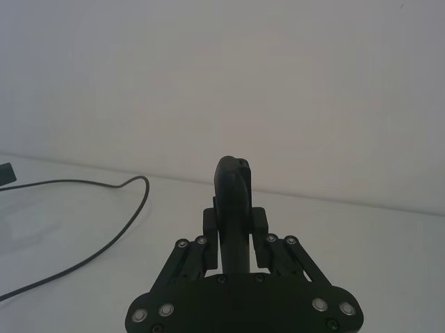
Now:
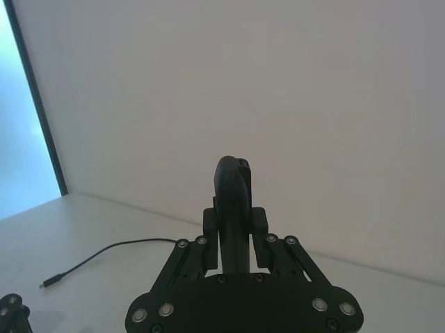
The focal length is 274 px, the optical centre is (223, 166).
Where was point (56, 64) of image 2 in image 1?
out of view
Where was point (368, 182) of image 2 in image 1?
[279, 105]
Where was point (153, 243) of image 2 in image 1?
[43, 188]
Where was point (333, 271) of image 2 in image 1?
hidden
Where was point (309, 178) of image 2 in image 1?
[222, 104]
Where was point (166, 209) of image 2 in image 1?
[62, 153]
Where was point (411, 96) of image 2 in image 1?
[320, 9]
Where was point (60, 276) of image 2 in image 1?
out of view
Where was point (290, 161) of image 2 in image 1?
[203, 85]
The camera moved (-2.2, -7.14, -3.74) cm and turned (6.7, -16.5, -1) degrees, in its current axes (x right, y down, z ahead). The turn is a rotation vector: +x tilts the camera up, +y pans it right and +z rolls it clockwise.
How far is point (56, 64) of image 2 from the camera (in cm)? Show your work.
Same point in image 1: out of view, so can't triangulate
Depth by eye ~ 74.5 cm
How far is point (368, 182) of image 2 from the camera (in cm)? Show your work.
Same point in image 1: (279, 105)
Lens distortion: small
With the camera's turn undone = (279, 105) rotated by (-6.7, 16.5, 1) degrees = (368, 135)
Disparity in y = 135 - 182 = -47 px
Pixels from centre = 135 - 166 = -31 px
Depth = (focal length * move down - pixels from centre * move ahead) / disparity = (274 * (-7.14) - (-31) * (-3.74)) / (-47) = (-1956.36 - 115.94) / (-47) = -2072.3 / (-47) = 44.1 cm
